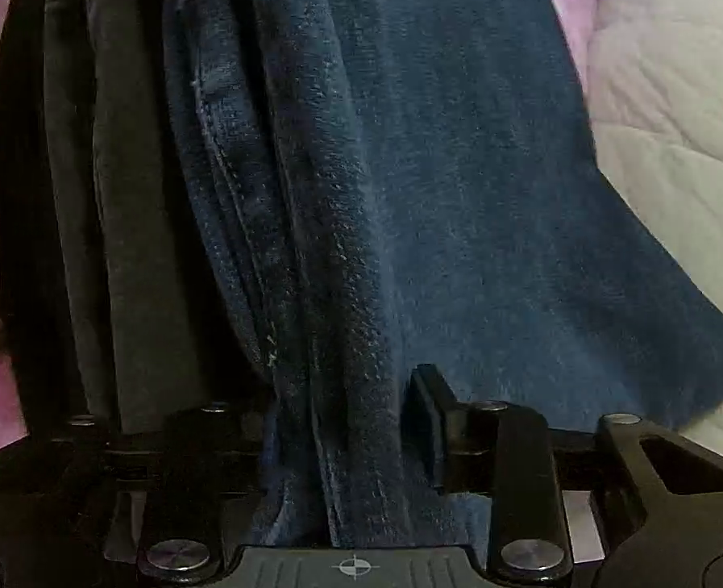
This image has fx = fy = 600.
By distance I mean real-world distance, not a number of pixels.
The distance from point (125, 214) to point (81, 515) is 96 millimeters.
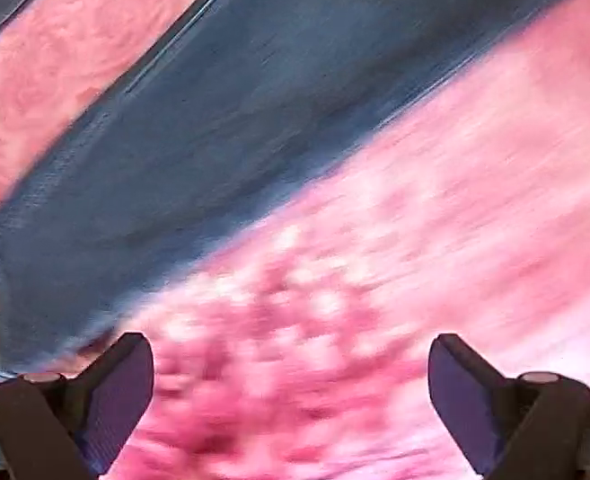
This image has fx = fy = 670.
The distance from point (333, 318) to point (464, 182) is 91 millimeters.
